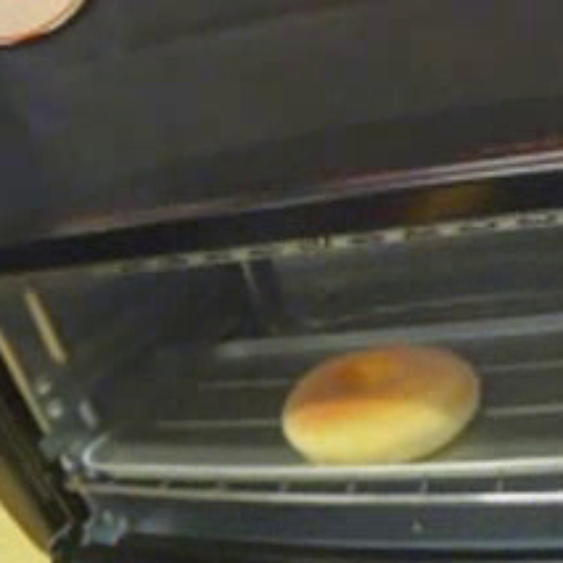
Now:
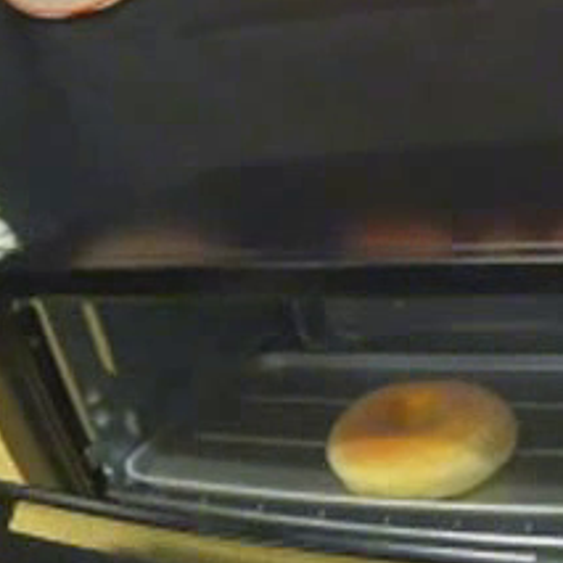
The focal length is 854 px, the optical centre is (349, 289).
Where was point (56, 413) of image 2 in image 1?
[7, 407]
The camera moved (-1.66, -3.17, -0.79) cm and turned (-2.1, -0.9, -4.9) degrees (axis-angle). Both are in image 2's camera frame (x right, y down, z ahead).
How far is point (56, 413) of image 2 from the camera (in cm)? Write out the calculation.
Match in image 1: (7, 407)
Lens distortion: too large to triangulate
Depth ≈ 38.8 cm
